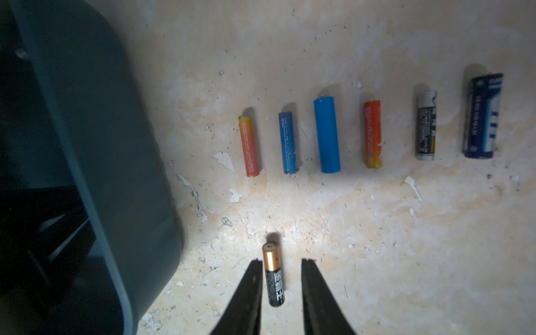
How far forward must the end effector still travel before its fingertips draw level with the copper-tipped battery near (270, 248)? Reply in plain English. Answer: Still 43 mm.
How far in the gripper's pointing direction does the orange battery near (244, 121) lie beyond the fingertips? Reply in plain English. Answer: It's 71 mm.
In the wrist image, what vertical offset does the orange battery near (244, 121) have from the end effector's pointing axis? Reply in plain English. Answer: 53 mm up in the wrist view.
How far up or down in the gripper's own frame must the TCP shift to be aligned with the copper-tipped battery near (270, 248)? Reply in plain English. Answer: Go 34 mm down.
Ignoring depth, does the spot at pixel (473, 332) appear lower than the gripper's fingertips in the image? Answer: Yes.
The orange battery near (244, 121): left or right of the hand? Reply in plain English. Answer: It's left for the orange battery near (244, 121).
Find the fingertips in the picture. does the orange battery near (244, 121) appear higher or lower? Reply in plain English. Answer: The orange battery near (244, 121) is higher in the picture.
